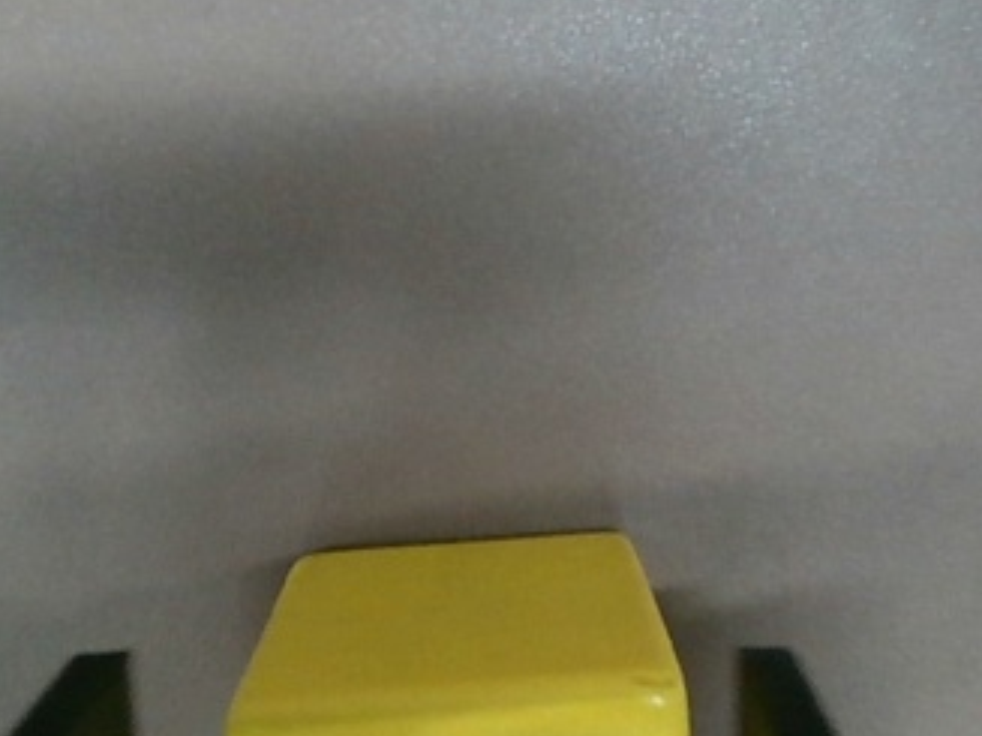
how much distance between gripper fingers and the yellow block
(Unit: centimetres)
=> Approximately 4 centimetres.
